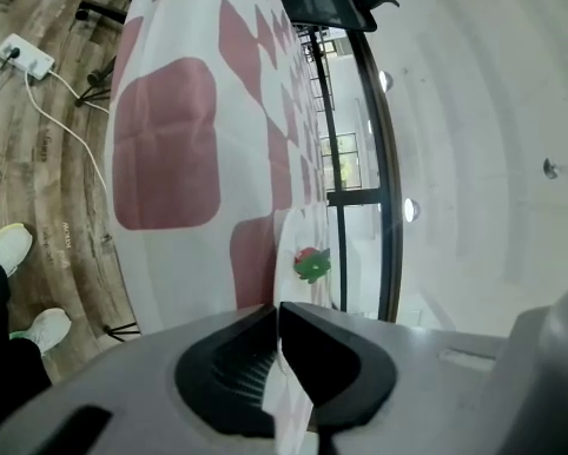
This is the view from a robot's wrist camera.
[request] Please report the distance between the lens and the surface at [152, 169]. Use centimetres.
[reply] around 7.0 cm
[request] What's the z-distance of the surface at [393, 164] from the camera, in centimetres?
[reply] around 62.9 cm
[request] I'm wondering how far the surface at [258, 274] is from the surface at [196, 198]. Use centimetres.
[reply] around 7.4 cm
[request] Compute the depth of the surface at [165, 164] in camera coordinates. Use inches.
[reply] around 2.7 in
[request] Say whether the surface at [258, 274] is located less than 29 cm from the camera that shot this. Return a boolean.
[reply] true
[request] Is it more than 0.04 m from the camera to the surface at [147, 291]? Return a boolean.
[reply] true
